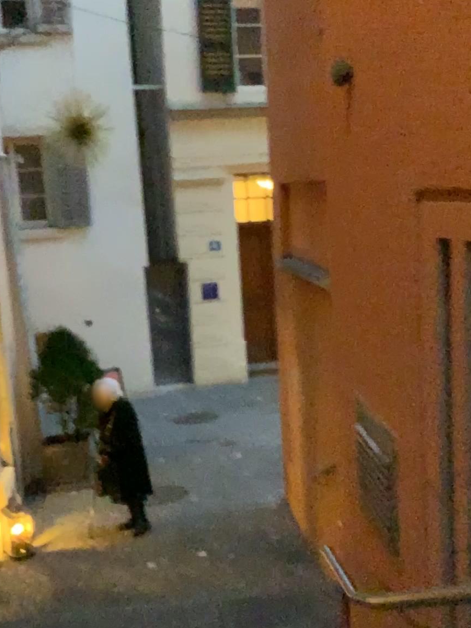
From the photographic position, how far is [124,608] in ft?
15.4

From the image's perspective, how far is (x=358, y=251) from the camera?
2545mm

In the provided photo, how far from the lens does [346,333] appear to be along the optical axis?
2.78m

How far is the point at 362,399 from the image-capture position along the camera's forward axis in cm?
264

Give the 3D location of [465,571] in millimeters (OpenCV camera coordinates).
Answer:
(535, 599, 2029)

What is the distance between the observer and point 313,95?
3.10 meters

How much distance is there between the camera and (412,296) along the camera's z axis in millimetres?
2165

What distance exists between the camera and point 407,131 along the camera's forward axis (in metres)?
2.09

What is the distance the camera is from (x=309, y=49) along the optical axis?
313 cm

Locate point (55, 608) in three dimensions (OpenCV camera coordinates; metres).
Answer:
(-0.99, 1.61, 4.76)

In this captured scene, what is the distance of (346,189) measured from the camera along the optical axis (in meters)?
2.60
